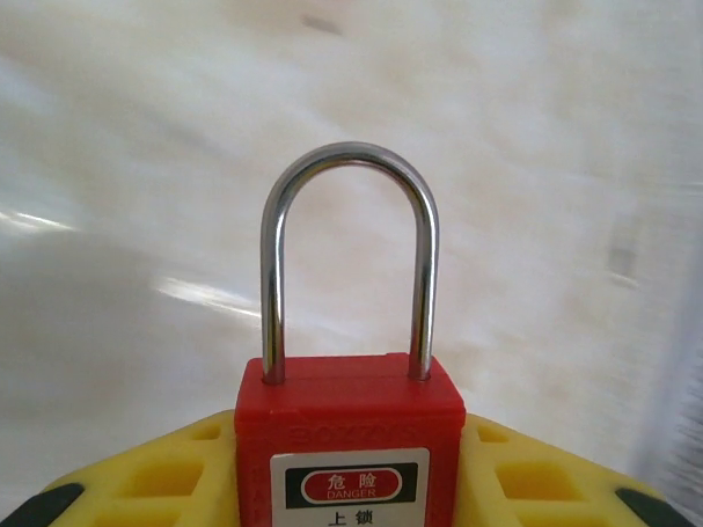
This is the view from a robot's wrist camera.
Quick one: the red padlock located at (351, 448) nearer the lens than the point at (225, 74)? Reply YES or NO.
YES.
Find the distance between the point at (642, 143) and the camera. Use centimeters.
40.4 cm.
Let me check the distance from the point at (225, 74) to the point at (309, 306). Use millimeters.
82 mm.
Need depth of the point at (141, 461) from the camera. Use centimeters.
7.0 cm.
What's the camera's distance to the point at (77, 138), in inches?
4.2 in.
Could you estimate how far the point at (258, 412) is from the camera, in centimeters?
7.2 cm.
